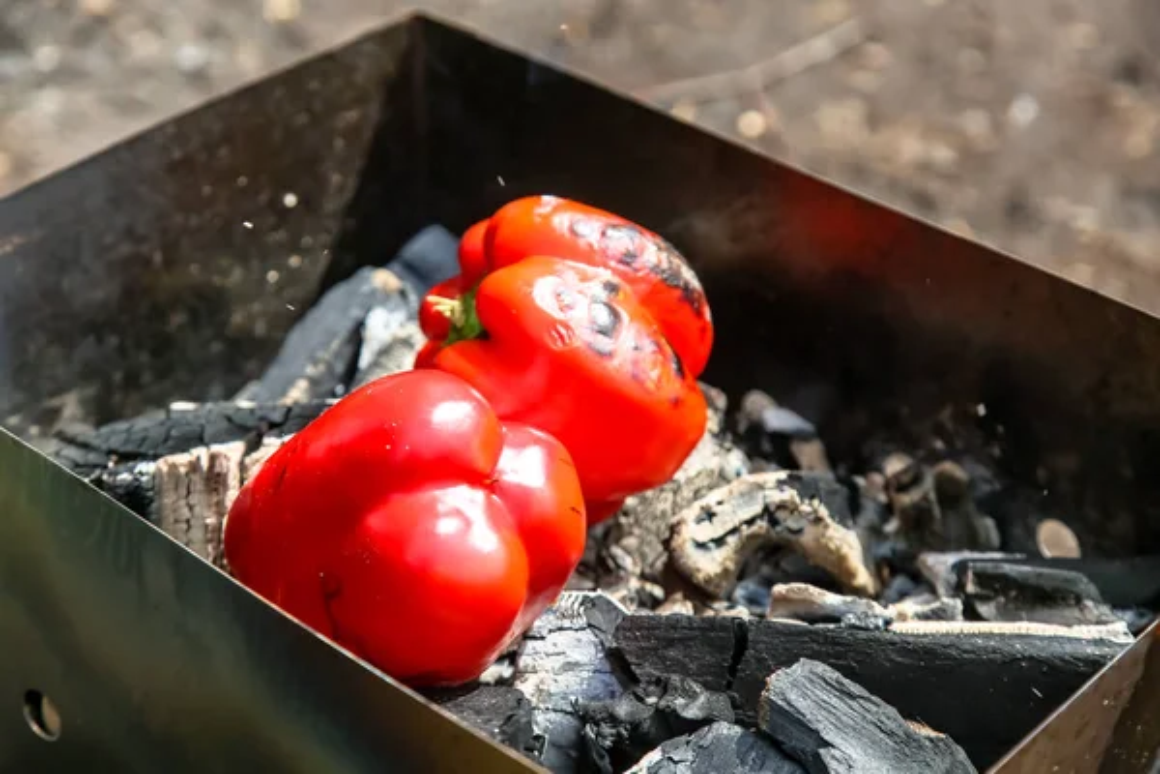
[request] How wide must the gripper open to fit around the roasted red pepper at [410, 527]? A rough figure will do.
[reply] 9 cm wide.
[request] what is distance of the roasted red pepper at [410, 527] to the camera
A rough figure will do.
[reply] Its depth is about 55 cm.
